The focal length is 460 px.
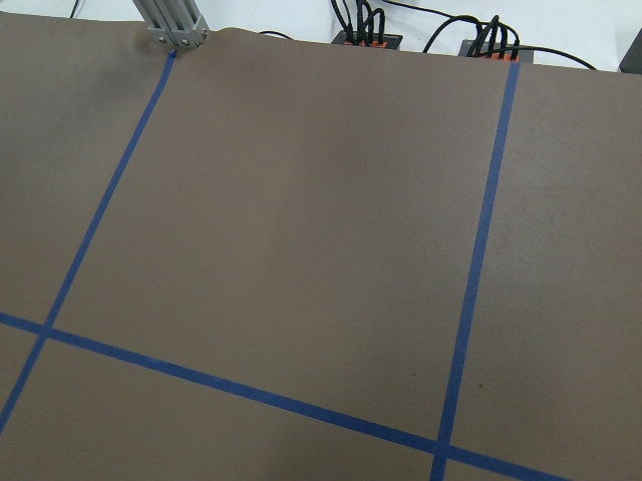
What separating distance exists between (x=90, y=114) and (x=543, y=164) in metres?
0.516

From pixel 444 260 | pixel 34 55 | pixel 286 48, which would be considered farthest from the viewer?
pixel 34 55

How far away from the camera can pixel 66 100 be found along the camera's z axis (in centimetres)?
57.8

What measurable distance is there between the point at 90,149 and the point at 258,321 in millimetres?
299

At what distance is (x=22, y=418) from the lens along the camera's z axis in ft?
1.421

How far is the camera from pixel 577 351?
0.382 m

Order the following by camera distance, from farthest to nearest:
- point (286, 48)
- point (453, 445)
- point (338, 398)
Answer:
point (286, 48) → point (338, 398) → point (453, 445)

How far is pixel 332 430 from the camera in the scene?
0.388m

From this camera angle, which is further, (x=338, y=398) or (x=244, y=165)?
(x=244, y=165)

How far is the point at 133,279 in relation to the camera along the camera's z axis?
18.53 inches

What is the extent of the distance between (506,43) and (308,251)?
374 millimetres

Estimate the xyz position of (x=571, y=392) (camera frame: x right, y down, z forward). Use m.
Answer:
(0.201, 0.124, 0.371)

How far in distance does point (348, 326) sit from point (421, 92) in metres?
0.265

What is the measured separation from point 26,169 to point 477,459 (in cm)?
56.8

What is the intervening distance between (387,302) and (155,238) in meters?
0.248

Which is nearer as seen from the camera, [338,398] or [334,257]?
[338,398]

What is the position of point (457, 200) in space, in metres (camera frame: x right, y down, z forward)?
(0.132, -0.037, 0.448)

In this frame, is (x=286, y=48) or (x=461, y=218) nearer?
(x=461, y=218)

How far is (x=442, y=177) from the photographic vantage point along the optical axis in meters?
0.460

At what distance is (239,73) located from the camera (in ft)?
1.809

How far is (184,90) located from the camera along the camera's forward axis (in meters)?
0.555

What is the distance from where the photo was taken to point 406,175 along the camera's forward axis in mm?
466

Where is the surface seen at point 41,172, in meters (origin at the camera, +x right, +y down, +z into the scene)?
(-0.328, -0.078, 0.541)
